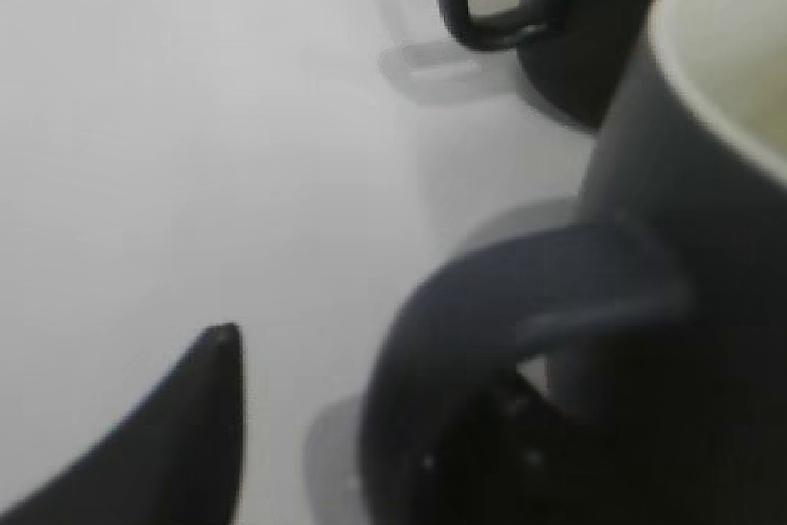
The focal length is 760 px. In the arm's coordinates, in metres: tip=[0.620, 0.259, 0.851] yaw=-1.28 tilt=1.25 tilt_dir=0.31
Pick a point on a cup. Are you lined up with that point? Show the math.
Cup: at (703, 219)
Where the gripper would land if it went straight down: (345, 492)
Gap right in the picture ≈ 0.043 m
Gap up in the picture ≈ -0.008 m (measured parallel to the ground, though from here the point appears above the landing spot)
Picture right, in the arm's axes = (cos(yaw), sin(yaw)) = (cos(-1.28), sin(-1.28)) = (0.287, -0.958)
Picture up, in the arm's axes = (-sin(yaw), cos(yaw)) = (0.958, 0.287)
Move = gap right × picture right + gap up × picture up = 0.043 × (0.287, -0.958) + (-0.008) × (0.958, 0.287) = (0.005, -0.043) m
New position = tip + move = (0.620, 0.259) + (0.005, -0.043) = (0.625, 0.216) m
Length of the move = √(0.005² + (-0.043)²) = 0.043 m
Lined up (within 0.02 m)? 0.043 ≥ 0.02, so no
